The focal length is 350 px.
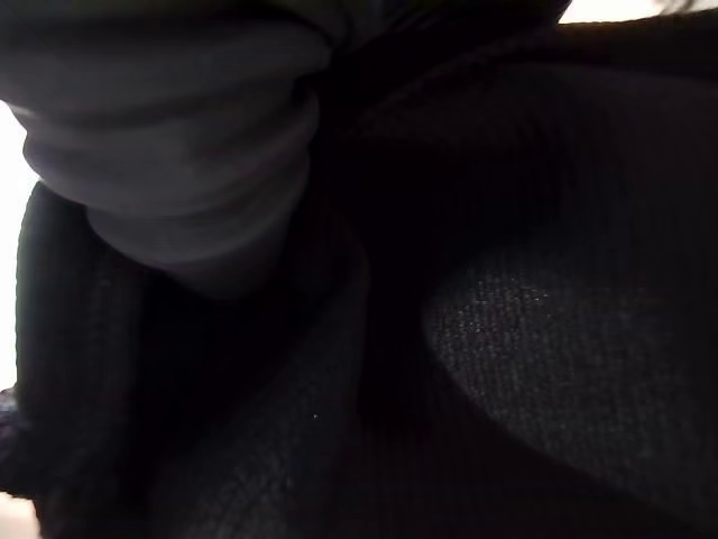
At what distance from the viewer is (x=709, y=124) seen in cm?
6.9

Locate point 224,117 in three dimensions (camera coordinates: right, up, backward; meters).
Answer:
(-0.016, 0.022, -0.047)

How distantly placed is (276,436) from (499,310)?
5.0 cm

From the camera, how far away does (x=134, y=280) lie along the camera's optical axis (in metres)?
0.062

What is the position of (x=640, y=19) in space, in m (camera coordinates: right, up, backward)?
(0.069, 0.062, -0.080)

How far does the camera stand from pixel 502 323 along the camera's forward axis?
0.230 ft

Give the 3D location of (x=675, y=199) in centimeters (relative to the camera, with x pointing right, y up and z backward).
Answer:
(6.3, 1.6, -6.6)

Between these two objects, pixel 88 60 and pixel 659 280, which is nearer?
pixel 88 60

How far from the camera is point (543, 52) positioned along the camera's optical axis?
76mm

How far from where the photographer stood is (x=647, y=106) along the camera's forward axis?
0.070m

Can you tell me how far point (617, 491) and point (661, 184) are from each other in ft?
0.188

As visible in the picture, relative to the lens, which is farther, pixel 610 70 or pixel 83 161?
pixel 610 70

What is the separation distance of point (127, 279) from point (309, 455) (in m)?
0.046

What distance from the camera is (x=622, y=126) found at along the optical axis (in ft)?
0.233

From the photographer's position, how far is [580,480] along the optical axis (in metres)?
0.063

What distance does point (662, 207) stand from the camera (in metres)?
0.067

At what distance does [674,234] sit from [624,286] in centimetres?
1.3

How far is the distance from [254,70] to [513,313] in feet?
0.202

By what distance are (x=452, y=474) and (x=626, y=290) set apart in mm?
48

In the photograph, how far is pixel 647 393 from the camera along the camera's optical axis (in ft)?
0.208
